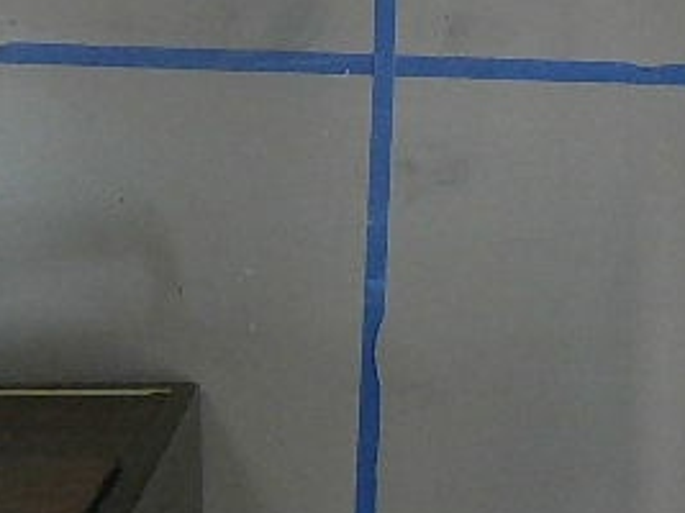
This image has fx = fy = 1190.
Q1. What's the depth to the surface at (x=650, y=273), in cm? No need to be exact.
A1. Around 57 centimeters

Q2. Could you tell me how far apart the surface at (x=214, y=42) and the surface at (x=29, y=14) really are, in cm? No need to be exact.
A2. Around 9 centimeters

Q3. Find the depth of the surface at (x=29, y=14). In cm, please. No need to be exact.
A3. Around 55 centimeters

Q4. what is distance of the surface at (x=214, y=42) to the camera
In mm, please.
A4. Around 553 millimeters

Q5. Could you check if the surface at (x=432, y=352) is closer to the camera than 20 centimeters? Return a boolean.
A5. False

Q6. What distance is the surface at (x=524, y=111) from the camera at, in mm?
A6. Around 556 millimeters

